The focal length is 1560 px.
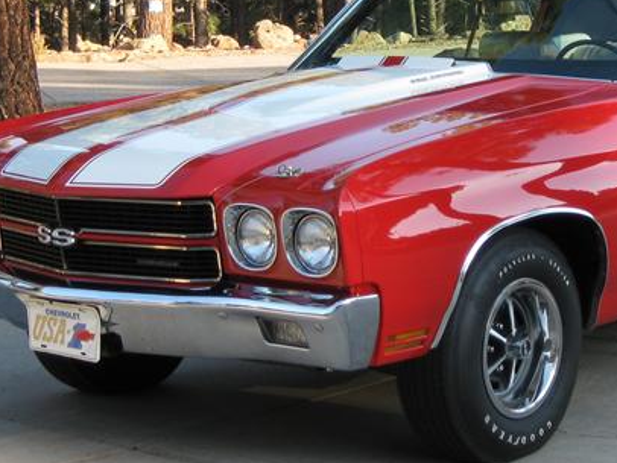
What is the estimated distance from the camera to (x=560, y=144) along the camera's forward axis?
4783mm

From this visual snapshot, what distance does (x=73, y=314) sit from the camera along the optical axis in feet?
15.4

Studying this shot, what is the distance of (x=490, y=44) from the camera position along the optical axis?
577 centimetres

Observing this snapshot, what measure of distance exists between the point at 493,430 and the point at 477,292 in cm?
43

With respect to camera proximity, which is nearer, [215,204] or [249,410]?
[215,204]

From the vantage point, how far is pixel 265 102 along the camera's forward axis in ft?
17.4

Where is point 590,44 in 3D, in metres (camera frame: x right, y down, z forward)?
(1.01, -0.67, 5.51)

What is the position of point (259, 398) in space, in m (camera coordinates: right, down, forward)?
(-0.17, 0.60, 5.66)

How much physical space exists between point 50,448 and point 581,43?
90.7 inches

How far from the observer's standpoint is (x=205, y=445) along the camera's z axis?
16.7 feet

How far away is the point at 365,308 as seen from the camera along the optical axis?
166 inches

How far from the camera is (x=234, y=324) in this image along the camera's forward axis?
4364mm

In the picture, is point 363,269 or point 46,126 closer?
point 363,269

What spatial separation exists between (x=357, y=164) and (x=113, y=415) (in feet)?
5.44

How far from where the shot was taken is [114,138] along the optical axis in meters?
4.98

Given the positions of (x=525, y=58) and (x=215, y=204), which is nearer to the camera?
(x=215, y=204)

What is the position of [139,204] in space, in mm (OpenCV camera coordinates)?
(-490, -81, 4558)

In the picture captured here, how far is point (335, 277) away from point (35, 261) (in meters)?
1.16

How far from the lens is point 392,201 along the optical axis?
429 centimetres

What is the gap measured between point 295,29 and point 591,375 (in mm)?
53471

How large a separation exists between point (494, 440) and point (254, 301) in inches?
34.4
